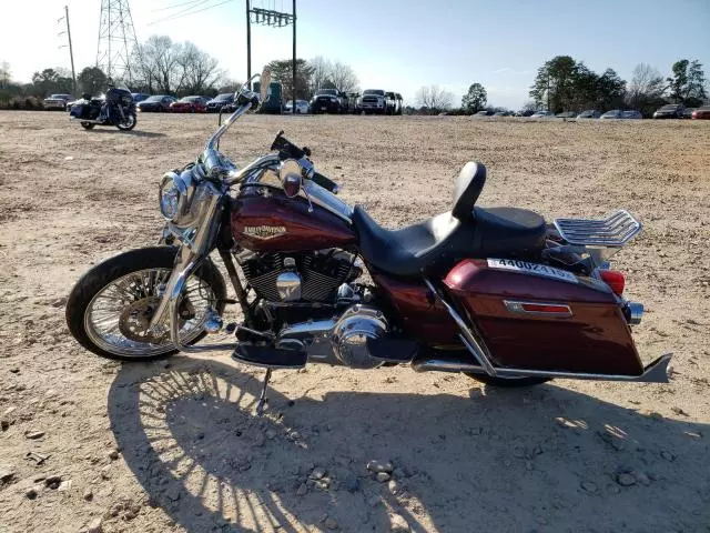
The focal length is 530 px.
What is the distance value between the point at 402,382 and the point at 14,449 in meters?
2.10

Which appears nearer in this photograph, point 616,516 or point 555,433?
point 616,516

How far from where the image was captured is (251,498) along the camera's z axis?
94.4 inches

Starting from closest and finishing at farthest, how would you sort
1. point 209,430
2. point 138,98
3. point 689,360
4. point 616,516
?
point 616,516 → point 209,430 → point 689,360 → point 138,98

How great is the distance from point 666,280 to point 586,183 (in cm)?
451

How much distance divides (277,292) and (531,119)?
2536cm

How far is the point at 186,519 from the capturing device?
2.27 metres

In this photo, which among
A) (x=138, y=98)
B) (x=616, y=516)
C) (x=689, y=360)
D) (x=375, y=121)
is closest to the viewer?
(x=616, y=516)

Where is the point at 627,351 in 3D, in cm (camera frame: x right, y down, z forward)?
(134, 42, 260)

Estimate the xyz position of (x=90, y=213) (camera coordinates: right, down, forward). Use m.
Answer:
(-3.24, -0.65, 6.45)

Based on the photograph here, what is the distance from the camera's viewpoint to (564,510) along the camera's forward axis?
238cm

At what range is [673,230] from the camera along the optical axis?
20.4 ft

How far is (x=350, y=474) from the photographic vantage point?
255 centimetres

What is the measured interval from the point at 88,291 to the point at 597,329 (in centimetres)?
271

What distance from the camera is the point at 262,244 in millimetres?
2703

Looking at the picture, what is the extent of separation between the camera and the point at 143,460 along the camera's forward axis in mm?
2578

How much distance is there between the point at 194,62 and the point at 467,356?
84751 millimetres

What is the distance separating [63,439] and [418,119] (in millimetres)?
23967

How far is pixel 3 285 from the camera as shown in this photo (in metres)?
4.25

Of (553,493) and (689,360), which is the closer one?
(553,493)

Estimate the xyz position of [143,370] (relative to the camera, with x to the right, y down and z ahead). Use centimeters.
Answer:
(-131, 64, 327)

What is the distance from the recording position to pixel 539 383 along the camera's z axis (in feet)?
10.6

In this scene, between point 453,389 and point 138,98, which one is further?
point 138,98
